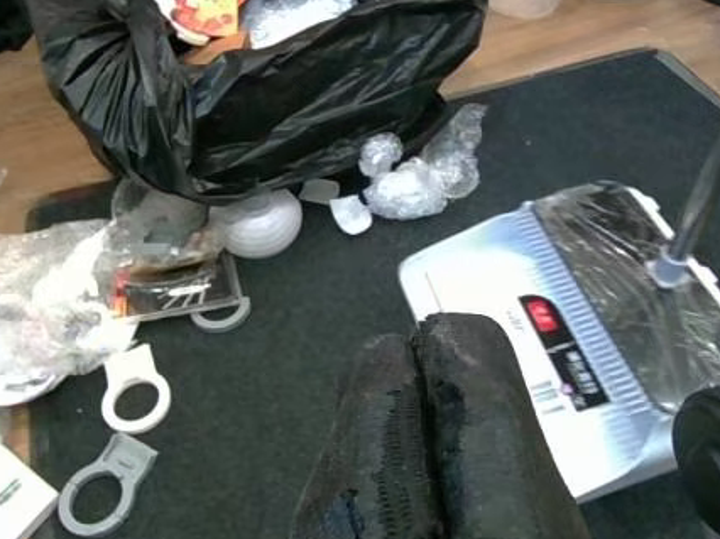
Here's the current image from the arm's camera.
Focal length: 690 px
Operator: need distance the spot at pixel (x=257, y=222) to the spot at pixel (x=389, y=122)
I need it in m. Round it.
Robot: around 0.19 m
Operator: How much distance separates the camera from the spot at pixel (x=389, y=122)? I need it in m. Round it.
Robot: around 0.79 m
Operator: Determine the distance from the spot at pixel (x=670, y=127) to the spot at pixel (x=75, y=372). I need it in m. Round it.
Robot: around 0.80 m
